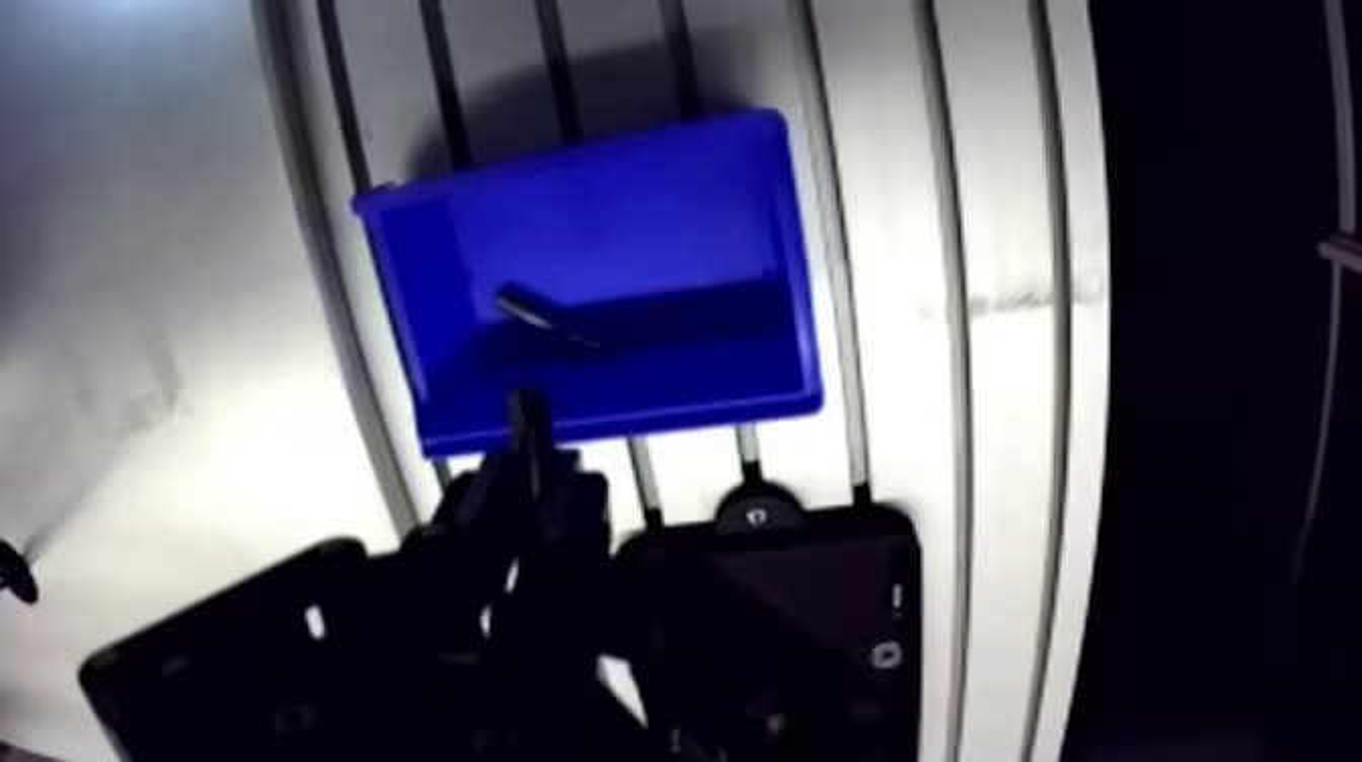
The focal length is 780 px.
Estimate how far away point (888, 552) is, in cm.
36.3
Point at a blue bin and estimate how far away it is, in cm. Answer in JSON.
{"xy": [635, 225], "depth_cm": 31.4}
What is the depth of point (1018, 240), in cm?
30.3
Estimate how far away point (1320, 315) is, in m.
1.145
